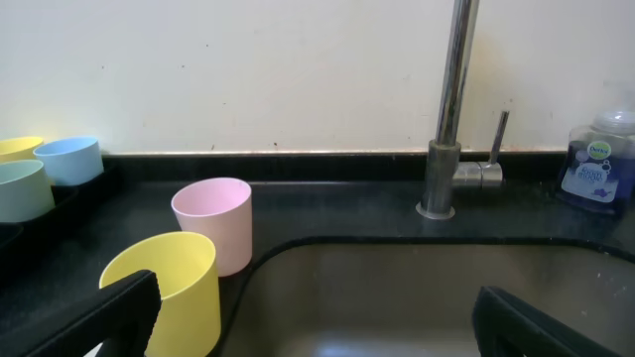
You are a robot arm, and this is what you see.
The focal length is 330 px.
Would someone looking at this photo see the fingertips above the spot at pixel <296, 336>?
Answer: yes
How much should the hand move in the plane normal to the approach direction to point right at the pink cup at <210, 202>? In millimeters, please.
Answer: left by 120 / down by 113
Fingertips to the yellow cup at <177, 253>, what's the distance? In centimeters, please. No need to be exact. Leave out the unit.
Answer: 21
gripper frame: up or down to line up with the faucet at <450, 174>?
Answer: down
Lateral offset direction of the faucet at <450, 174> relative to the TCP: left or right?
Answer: right
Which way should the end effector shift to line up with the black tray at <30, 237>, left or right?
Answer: left
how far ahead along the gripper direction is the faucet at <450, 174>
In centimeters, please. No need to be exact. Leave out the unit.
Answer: 29
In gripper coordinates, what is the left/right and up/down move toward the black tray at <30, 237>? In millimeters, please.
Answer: left by 321 / down by 147
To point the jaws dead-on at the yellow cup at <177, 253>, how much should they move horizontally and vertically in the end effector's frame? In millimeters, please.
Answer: left by 120 / down by 106
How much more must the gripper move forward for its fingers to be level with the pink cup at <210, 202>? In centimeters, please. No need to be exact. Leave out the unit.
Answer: 23
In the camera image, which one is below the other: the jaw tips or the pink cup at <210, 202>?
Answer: the jaw tips
